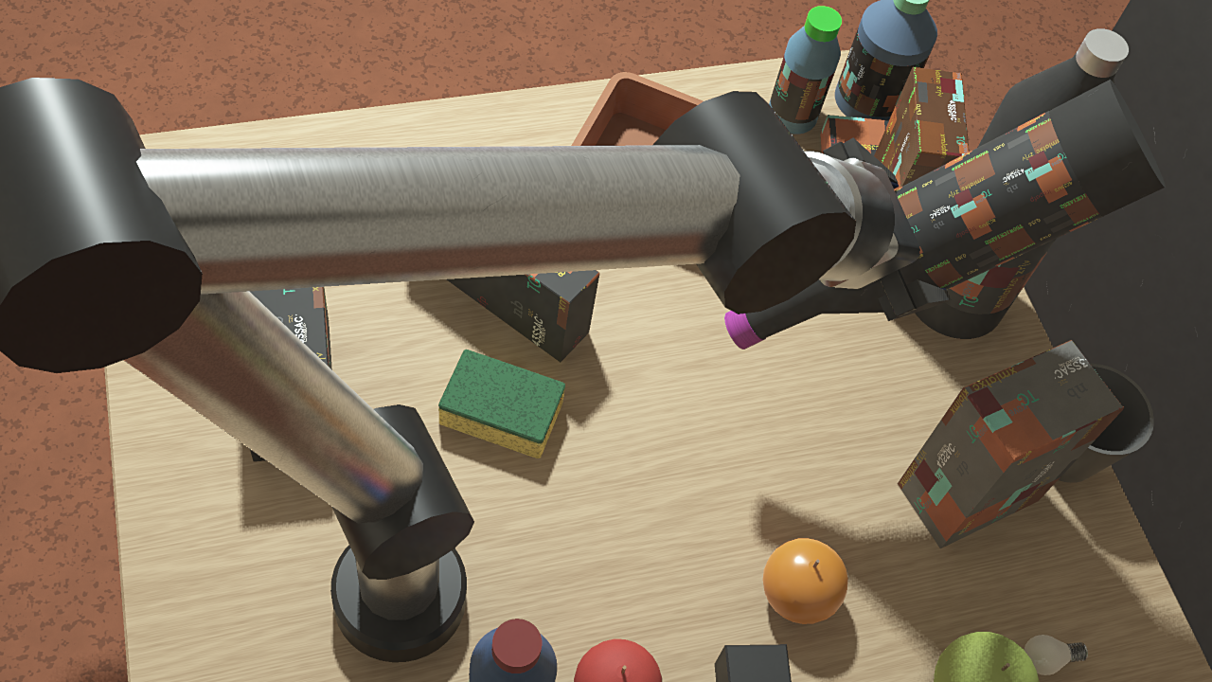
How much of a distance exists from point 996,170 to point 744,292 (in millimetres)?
296

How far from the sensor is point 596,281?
1027mm

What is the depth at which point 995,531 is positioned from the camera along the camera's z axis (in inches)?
40.98

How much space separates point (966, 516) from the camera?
0.98 metres

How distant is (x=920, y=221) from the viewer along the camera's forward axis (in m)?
0.86

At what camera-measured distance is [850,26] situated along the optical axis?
2.25 meters

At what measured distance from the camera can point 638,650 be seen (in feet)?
2.98

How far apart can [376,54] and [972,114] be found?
97.7cm

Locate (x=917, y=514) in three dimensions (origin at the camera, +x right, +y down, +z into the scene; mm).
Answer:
(246, 137, 1040)

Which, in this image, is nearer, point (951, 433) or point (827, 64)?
point (951, 433)

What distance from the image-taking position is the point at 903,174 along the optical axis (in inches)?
40.77

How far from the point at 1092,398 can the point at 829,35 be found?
401 mm

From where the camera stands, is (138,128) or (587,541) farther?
(138,128)

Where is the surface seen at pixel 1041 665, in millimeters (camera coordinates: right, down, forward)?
(318, 237, 964)

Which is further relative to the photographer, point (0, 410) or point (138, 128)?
point (138, 128)

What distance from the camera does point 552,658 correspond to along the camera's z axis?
2.731 ft

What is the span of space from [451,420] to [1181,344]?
80.5 cm

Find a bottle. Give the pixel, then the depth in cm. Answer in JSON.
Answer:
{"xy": [997, 205], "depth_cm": 83.3}
